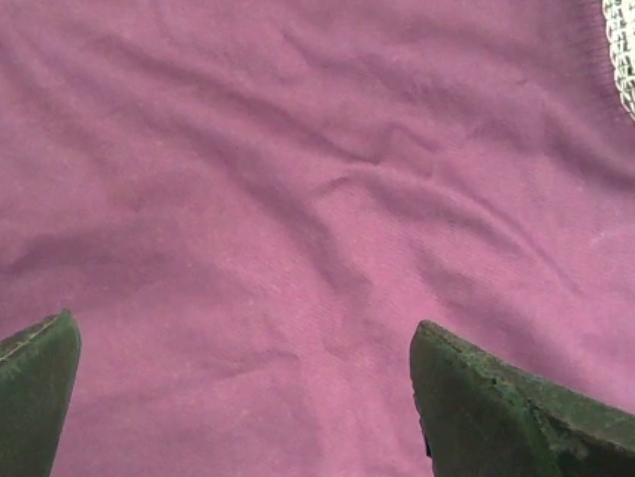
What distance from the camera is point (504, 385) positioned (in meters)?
0.10

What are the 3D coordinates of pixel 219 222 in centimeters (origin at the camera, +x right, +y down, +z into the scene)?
(-4.2, -0.7, 24.8)

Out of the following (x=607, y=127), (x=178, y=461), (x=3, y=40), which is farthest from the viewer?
(x=607, y=127)

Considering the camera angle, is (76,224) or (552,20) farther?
(552,20)

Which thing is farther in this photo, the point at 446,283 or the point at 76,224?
the point at 446,283

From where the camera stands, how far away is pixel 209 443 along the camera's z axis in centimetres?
25.6

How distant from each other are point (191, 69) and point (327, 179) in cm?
7.4

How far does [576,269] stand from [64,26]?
24.8 cm

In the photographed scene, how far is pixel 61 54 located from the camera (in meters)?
0.23

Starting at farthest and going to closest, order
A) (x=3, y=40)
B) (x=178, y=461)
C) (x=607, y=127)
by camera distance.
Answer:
(x=607, y=127) → (x=178, y=461) → (x=3, y=40)

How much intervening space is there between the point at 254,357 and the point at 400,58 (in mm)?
144

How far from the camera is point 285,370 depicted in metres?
0.26

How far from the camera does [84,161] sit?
9.30 inches

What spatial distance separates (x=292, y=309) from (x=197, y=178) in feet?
0.23

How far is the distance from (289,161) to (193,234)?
5.2 cm

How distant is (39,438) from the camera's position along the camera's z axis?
0.381 feet

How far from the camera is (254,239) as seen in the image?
251 millimetres

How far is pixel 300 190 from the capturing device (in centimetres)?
25.3

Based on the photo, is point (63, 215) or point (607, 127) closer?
point (63, 215)

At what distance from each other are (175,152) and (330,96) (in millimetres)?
70

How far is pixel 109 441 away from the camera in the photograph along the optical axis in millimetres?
248

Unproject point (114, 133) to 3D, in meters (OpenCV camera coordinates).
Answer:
(-0.085, -0.044, 0.238)

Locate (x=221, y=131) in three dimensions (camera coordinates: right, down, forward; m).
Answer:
(-0.041, -0.045, 0.246)
